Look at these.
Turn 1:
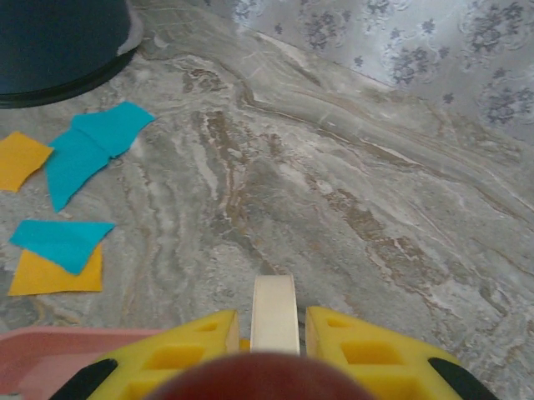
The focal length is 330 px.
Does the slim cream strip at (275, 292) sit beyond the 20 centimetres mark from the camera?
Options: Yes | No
No

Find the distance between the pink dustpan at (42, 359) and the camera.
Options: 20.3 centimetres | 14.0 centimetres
20.3 centimetres

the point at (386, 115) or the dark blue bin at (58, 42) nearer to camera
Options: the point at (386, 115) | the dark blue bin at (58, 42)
the dark blue bin at (58, 42)

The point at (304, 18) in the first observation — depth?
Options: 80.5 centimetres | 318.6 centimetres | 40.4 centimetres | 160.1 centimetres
40.4 centimetres

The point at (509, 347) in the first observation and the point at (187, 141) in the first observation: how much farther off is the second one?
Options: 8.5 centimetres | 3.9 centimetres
8.5 centimetres

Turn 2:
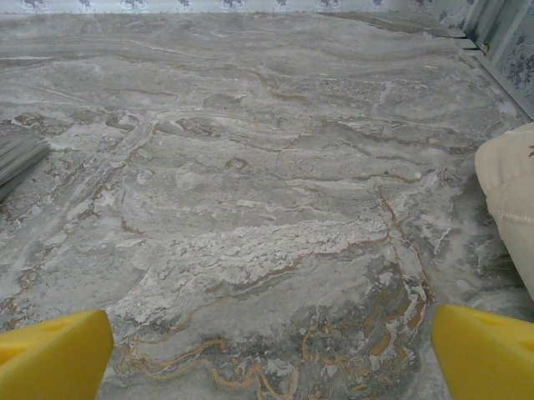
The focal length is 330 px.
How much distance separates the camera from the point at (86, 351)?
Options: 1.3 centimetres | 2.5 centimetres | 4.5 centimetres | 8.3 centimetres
8.3 centimetres

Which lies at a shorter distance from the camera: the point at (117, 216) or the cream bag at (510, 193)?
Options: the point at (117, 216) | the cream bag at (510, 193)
the cream bag at (510, 193)

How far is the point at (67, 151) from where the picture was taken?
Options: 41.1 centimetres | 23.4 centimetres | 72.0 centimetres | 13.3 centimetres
23.4 centimetres

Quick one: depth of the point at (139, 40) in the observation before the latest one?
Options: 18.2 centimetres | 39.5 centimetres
39.5 centimetres

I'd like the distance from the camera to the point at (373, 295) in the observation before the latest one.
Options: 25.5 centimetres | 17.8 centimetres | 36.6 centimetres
25.5 centimetres

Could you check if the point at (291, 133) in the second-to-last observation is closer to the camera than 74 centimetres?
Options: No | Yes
Yes

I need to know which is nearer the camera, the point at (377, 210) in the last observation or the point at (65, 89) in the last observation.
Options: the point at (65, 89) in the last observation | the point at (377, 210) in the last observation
the point at (377, 210) in the last observation

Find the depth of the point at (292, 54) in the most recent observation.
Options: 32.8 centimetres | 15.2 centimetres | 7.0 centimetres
32.8 centimetres

